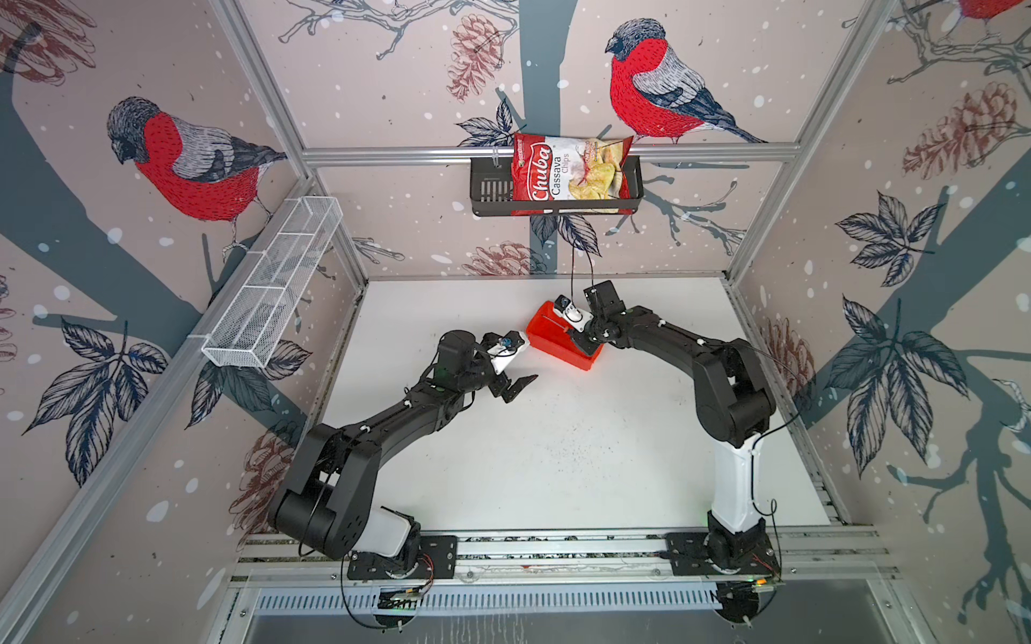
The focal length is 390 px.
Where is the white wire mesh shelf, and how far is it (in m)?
(287, 262), 0.837 m
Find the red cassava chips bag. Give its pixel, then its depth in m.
(546, 167), 0.891 m
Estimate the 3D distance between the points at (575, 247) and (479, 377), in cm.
61.0
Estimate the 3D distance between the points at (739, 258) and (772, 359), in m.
0.319
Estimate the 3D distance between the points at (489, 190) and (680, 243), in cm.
62.0
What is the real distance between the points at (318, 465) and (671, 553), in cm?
65.3
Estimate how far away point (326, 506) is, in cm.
43.9
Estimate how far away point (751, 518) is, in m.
0.629
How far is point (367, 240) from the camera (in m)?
1.166
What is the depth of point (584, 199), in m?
0.898
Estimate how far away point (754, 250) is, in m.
1.164
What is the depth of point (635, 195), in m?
0.934
